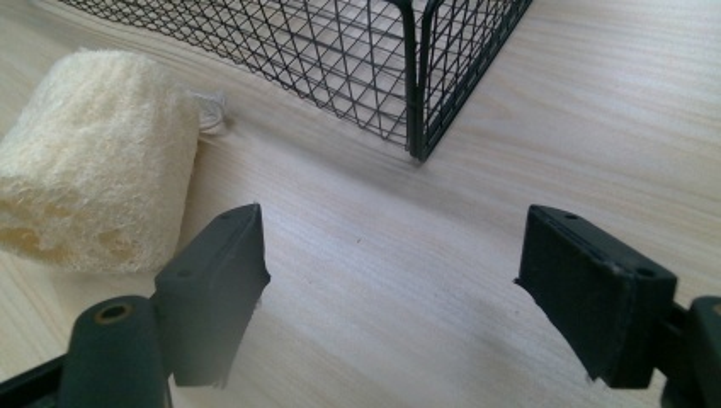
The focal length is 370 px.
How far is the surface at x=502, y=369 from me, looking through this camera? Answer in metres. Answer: It's roughly 0.125 metres from the lens.
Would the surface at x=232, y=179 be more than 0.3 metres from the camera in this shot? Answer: No.
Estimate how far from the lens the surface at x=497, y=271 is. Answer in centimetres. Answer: It's roughly 14.1 centimetres from the lens.
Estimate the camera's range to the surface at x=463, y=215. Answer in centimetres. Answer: Somewhere near 15.4 centimetres.
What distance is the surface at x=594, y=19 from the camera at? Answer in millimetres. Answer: 197 millimetres or so.
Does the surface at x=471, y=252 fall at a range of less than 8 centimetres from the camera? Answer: No.
